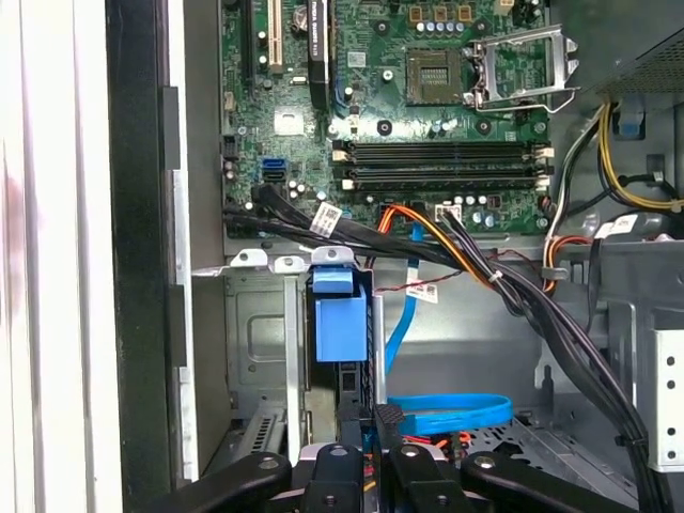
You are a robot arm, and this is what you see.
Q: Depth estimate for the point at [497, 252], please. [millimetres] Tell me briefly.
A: 324 millimeters from the camera.
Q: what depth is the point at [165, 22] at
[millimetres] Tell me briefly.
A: Maybe 161 millimeters.
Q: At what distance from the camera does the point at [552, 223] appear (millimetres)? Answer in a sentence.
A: Its depth is about 311 millimeters.
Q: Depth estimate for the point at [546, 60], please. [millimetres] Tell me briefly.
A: Approximately 313 millimeters.
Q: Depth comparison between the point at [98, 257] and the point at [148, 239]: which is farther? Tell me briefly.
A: The point at [98, 257].
